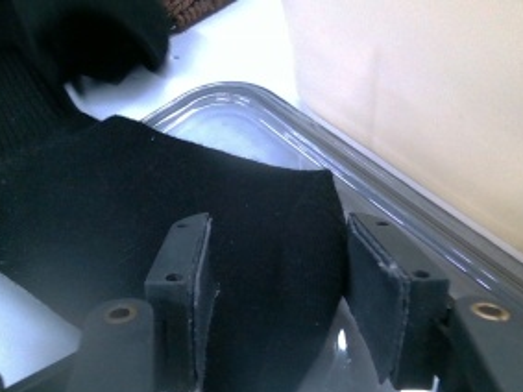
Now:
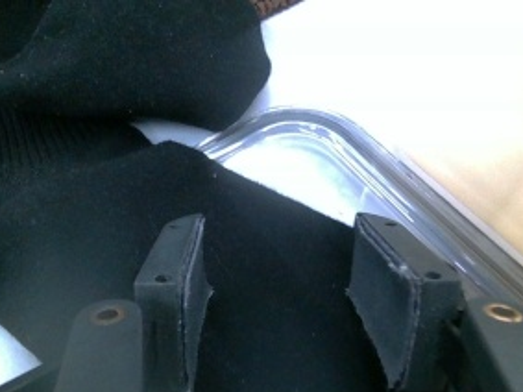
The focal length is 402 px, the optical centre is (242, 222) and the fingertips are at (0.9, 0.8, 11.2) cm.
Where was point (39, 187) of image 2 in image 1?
[10, 162]
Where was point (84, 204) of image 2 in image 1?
[47, 171]
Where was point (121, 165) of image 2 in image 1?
[77, 139]
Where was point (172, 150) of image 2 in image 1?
[118, 124]
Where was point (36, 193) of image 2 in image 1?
[7, 165]
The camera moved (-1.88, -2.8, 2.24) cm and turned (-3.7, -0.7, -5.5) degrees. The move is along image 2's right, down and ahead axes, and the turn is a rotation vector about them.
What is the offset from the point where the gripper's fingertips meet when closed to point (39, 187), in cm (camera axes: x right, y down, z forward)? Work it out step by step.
In image 1: (10, 162)
Lens distortion: small
With the camera's turn undone = (10, 162) rotated by (3.7, 0.7, 5.5) degrees = (21, 114)
Disparity in y = 114 − 187 = -73 px
Pixels from centre = 114 − 222 = -108 px
Depth = (focal length × move down − pixels from centre × move ahead) ÷ disparity = (402 × (-2.8) − (-108) × 2.24) ÷ (-73) = (-1125.6 − (-241.92)) ÷ (-73) = -883.68 ÷ (-73) = 12.1 cm
Right of the camera = (x − centre x) × depth ÷ focal length = (39 − 242) × 12.1 ÷ 402 = -6.1 cm
Down from the camera = (y − centre y) × depth ÷ focal length = (187 − 222) × 12.1 ÷ 402 = -1.1 cm
Offset = (right, down, depth) − fingertips = (-6.1, -1.1, 12.1) − (0.9, 0.8, 11.2) = (-7.0, -1.9, 0.9) cm
Between the fingers? no
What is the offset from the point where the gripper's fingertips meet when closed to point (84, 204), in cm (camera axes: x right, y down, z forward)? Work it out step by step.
In image 1: (47, 171)
Lens distortion: small
With the camera's turn undone = (47, 171) rotated by (3.7, 0.7, 5.5) degrees = (58, 126)
Disparity in y = 126 − 204 = -78 px
Pixels from centre = 126 − 222 = -96 px
Depth = (focal length × move down − pixels from centre × move ahead) ÷ disparity = (402 × (-2.8) − (-96) × 2.24) ÷ (-78) = (-1125.6 − (-215.04)) ÷ (-78) = -910.56 ÷ (-78) = 11.7 cm
Right of the camera = (x − centre x) × depth ÷ focal length = (84 − 242) × 11.7 ÷ 402 = -4.6 cm
Down from the camera = (y − centre y) × depth ÷ focal length = (204 − 222) × 11.7 ÷ 402 = -0.5 cm
Offset = (right, down, depth) − fingertips = (-4.6, -0.5, 11.7) − (0.9, 0.8, 11.2) = (-5.5, -1.3, 0.5) cm
Between the fingers? no
